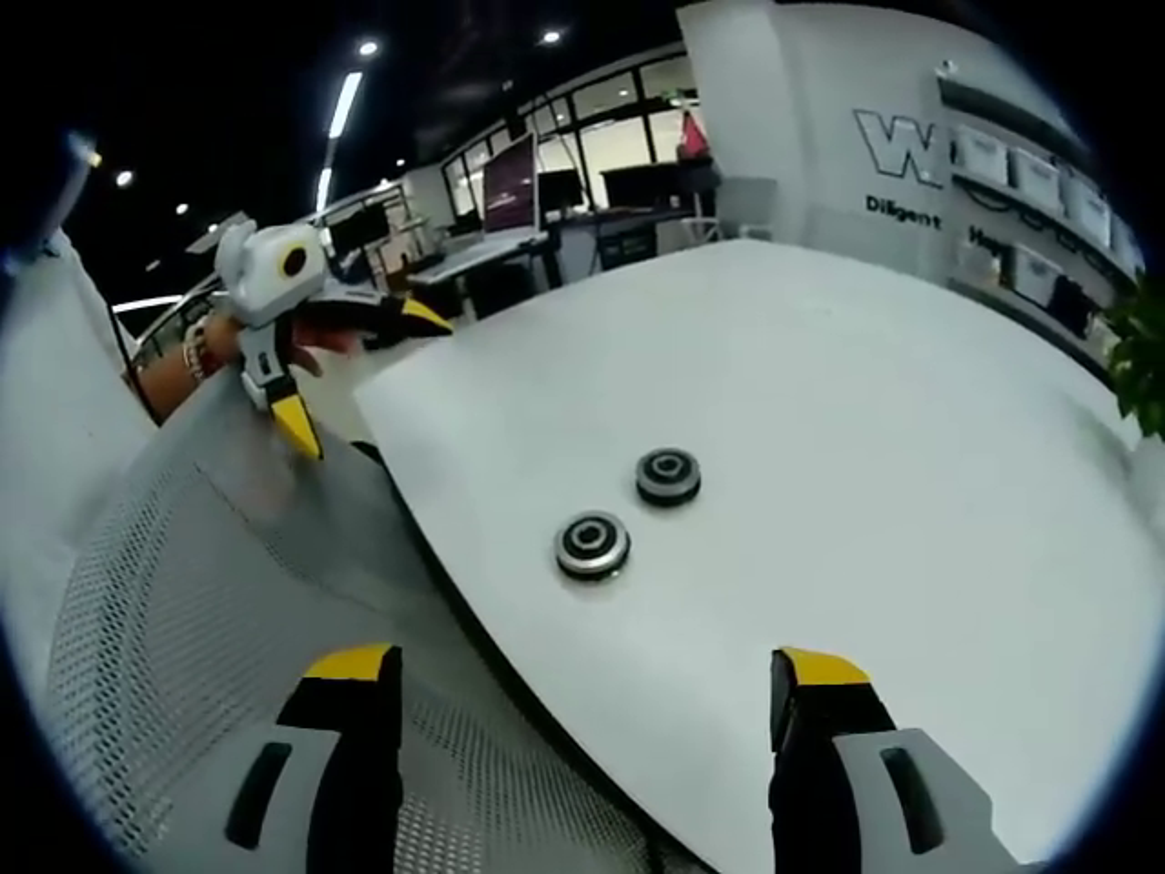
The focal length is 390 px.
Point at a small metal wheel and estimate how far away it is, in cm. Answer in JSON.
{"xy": [592, 545], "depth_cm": 20.9}
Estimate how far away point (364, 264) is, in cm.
282.4
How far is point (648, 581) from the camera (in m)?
0.205
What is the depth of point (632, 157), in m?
2.715
